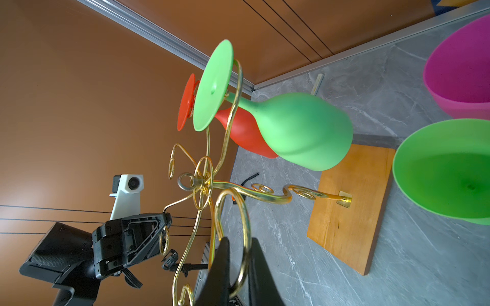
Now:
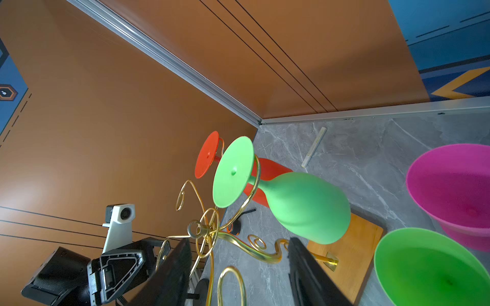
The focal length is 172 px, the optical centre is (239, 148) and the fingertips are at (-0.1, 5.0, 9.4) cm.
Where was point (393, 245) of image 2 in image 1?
[415, 150]
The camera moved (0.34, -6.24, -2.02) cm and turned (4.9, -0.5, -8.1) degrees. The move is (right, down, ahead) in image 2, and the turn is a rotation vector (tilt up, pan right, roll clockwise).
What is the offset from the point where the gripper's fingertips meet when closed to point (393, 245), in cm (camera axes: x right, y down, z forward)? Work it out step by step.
Same point in image 1: (415, 150)
Lens distortion: small, but non-square pixels can throw off triangulation
Estimated depth ≈ 21.2 cm
Right of the camera ≈ 19.1 cm
Down from the camera ≈ 11.2 cm
From the fingertips = (right, down, depth) - fingertips = (19.1, 11.2, 21.2) - (-0.1, 5.0, 9.4) = (19.2, 6.2, 11.8) cm
Between the fingers? no
